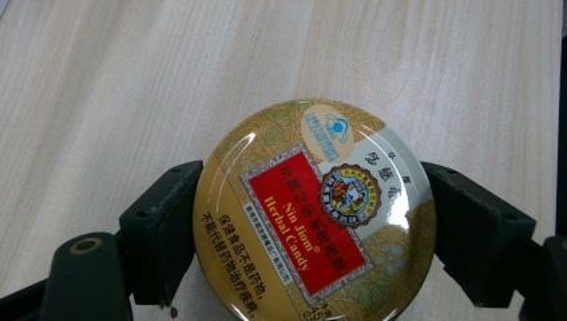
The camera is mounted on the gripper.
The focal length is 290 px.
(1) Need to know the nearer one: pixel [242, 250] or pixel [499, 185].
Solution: Pixel [242, 250].
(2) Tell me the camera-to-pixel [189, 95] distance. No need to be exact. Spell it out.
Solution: Eleven centimetres.
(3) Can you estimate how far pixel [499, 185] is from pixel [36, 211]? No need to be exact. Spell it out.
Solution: Seventeen centimetres.
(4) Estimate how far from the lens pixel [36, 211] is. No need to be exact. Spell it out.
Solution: Ten centimetres.
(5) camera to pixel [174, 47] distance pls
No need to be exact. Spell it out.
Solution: Twelve centimetres.
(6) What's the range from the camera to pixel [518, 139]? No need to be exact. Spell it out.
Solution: Twelve centimetres.
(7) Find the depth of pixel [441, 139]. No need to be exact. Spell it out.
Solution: Eleven centimetres.
